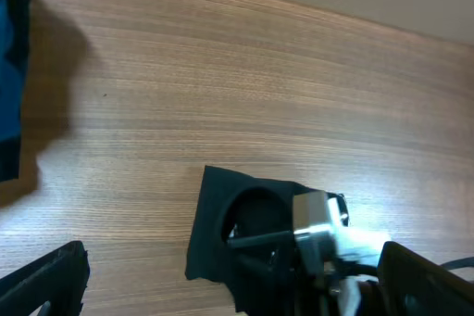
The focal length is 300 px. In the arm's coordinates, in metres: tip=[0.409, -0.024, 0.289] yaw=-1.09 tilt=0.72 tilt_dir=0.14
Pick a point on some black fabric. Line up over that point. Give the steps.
Black fabric: pixel (244, 201)
Spot straight below the gripper: (166, 225)
Gap right in the picture ≈ 0.104 m
Gap up in the picture ≈ 0.033 m
Picture right, in the arm's axes = (cos(yaw), sin(yaw)) = (cos(-1.09), sin(-1.09)) = (0.462, -0.887)
Picture up, in the arm's axes = (-sin(yaw), cos(yaw)) = (0.887, 0.462)
Move = gap right × picture right + gap up × picture up = 0.104 × (0.462, -0.887) + 0.033 × (0.887, 0.462) = (0.077, -0.077) m
New position = tip + move = (0.409, -0.024) + (0.077, -0.077) = (0.486, -0.101) m
Distance to move = √(0.077² + (-0.077)²) = 0.109 m
Lined up before the move (within 0.02 m)? 0.109 ≥ 0.02, so no
